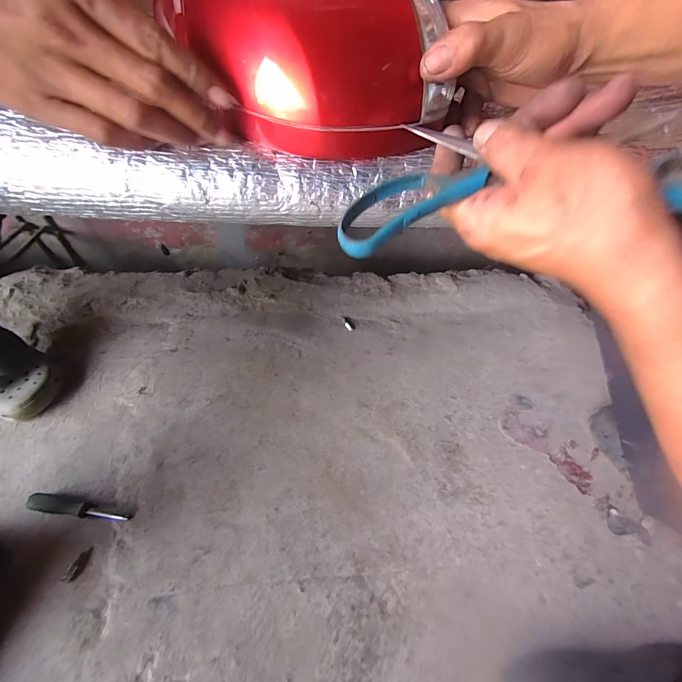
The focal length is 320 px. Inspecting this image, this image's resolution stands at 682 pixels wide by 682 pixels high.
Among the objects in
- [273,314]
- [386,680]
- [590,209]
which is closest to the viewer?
[590,209]

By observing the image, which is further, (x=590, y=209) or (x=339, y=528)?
(x=339, y=528)

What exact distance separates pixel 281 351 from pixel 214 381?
14.2 centimetres

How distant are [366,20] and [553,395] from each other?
0.633 meters

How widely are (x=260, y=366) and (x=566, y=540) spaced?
566 millimetres

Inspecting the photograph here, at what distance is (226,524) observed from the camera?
1.545ft

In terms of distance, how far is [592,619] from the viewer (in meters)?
0.410

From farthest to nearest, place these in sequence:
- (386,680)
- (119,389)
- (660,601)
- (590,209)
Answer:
(119,389), (660,601), (386,680), (590,209)

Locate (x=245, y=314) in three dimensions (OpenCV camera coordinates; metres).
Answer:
(-0.214, -0.058, 0.725)

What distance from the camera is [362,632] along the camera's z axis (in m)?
0.404

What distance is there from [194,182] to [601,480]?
681 mm

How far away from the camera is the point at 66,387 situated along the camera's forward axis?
0.599 m

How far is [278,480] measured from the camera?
512mm

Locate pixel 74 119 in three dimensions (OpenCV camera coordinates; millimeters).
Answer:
(-159, -133, 194)

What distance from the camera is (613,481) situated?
515mm

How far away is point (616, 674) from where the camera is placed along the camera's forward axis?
35.5 cm

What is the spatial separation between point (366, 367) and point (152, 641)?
1.613ft

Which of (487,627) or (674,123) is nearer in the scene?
(674,123)

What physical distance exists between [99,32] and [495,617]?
0.649m

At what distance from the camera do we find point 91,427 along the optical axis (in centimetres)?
56.2

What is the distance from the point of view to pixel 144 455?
533 millimetres

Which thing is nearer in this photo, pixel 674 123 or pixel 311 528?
pixel 674 123

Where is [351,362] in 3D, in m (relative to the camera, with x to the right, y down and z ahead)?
(0.020, 0.043, 0.656)
